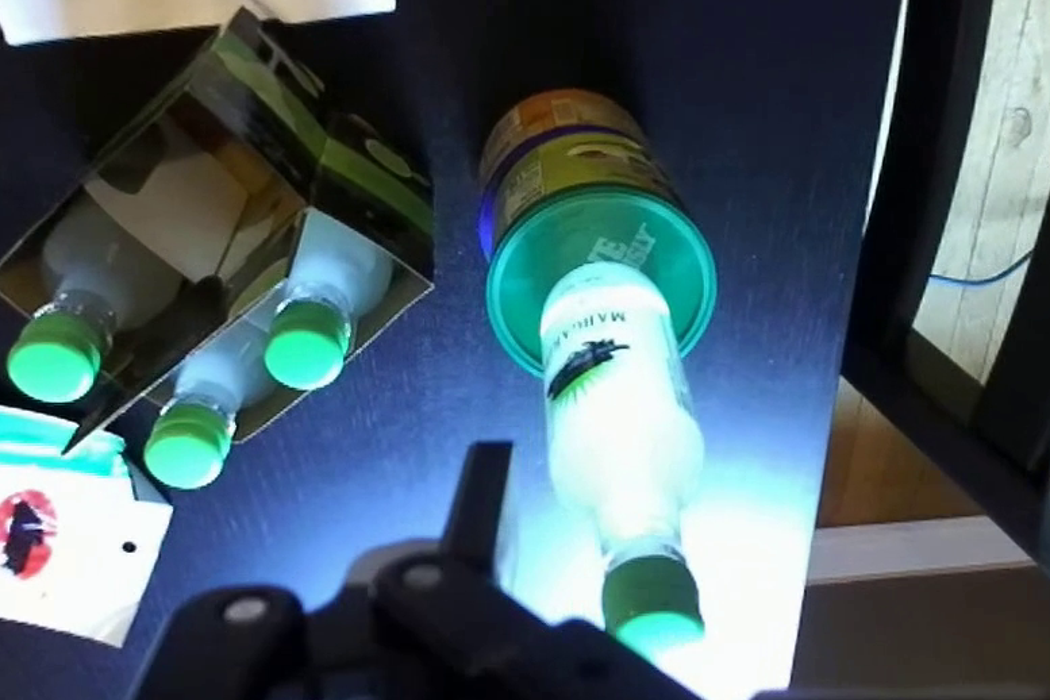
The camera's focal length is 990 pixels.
If this photo were printed on thin paper and viewed through the back against a light, would the bottle seen at <111, 279> appear to the left or right of the green cap seen at <308, 333>?

Right

Would a gripper nudging the bottle seen at <111, 279> straight to the image's vertical midline push it right or left?

Right

If the green cap seen at <308, 333> were knocked straight sideways toward the farther of the photo's left and right edges, which edge would it head for, left or right?

Right

